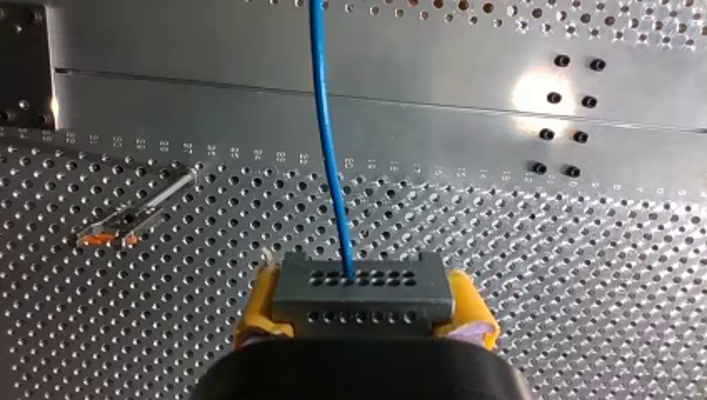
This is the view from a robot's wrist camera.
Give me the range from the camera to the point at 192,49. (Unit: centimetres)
41.1 cm
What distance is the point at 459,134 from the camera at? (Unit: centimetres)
43.3 cm
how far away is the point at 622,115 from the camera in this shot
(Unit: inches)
16.9 in
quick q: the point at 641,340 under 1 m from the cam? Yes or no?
yes
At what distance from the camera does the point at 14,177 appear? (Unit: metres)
0.441 m
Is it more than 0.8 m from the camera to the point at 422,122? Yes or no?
no
